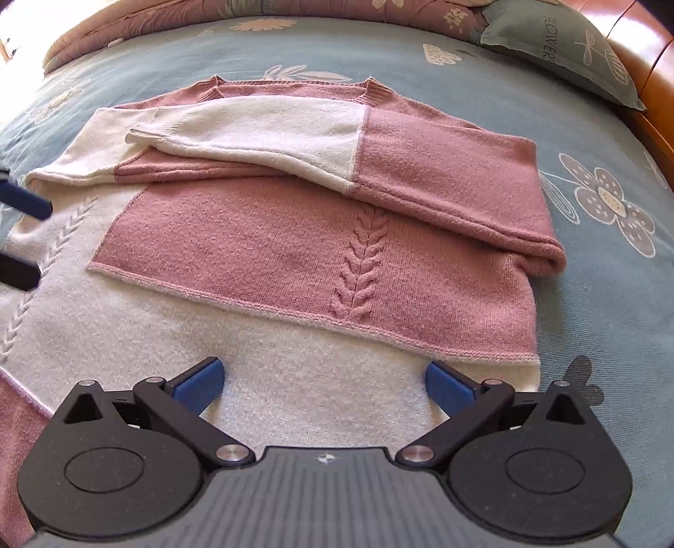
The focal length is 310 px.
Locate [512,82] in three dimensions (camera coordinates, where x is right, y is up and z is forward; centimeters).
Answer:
(31.5, 34.8, 37.2)

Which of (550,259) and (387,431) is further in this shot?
(550,259)

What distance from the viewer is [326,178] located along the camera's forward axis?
0.190 m

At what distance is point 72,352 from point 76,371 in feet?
0.043

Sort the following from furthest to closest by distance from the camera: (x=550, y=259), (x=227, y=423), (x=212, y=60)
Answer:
(x=212, y=60), (x=550, y=259), (x=227, y=423)

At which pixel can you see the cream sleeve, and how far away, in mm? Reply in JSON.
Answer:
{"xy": [261, 131], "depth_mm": 224}

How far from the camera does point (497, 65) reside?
0.417 m

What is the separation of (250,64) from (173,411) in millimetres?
454

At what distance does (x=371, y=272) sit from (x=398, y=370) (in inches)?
2.14

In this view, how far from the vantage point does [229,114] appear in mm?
241

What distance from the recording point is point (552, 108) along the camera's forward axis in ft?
1.115

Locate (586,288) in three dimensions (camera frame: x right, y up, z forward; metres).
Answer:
(0.189, 0.000, 0.170)

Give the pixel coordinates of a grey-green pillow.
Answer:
(565,47)

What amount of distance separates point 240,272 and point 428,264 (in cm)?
10.4

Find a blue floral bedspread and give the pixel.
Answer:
[598, 202]

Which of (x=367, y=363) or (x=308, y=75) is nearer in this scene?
(x=367, y=363)

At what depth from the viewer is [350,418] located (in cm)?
13.1

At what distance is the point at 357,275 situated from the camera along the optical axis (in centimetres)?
16.6

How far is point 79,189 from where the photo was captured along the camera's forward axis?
20.9 centimetres

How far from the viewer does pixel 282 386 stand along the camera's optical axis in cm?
13.9
